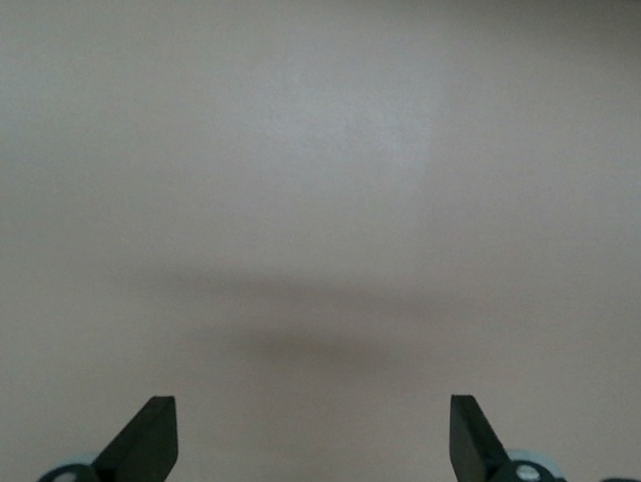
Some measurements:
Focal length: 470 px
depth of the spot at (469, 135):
577 mm
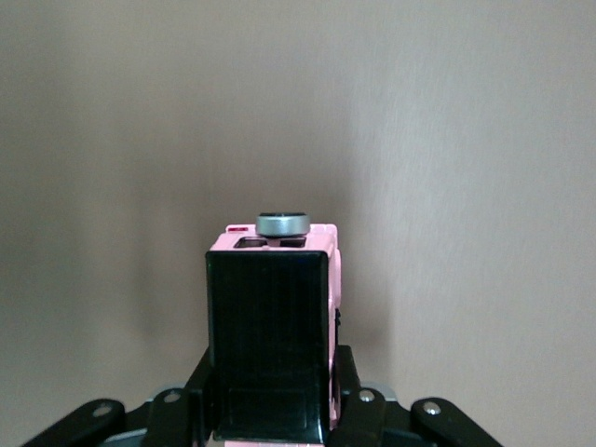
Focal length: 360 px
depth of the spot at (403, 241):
161 mm
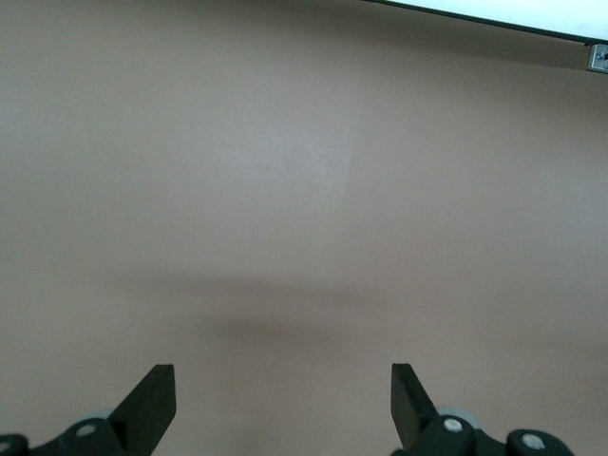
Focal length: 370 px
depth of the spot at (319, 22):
584 mm
